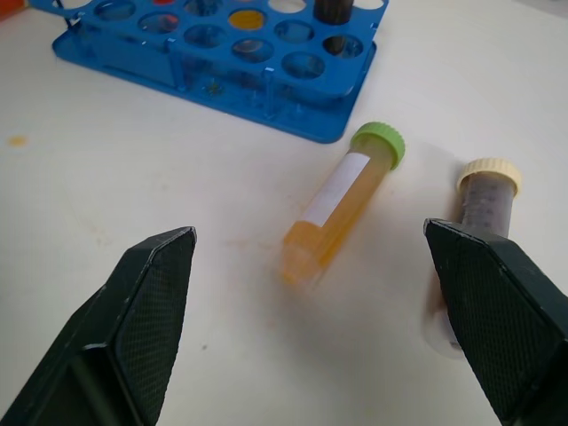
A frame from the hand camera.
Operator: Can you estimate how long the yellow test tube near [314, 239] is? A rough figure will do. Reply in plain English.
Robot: Maybe 12 cm.
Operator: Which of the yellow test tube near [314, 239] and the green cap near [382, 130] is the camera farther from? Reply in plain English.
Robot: Farther: the green cap
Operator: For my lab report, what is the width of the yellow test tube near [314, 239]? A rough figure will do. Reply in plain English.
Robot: 3 cm, roughly.
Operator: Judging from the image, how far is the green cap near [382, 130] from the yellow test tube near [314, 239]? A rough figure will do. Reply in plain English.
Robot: Roughly 9 cm.
